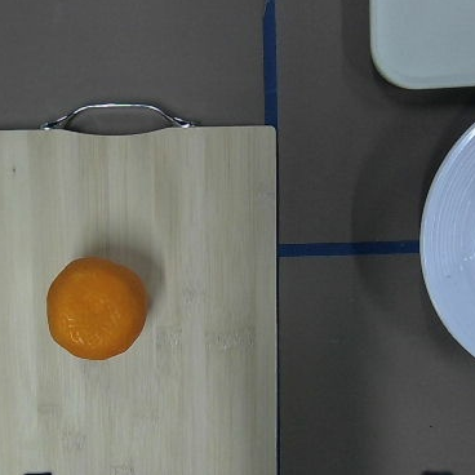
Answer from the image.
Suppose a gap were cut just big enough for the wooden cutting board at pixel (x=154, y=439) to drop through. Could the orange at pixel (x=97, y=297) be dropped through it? yes
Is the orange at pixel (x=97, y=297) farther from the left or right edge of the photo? right
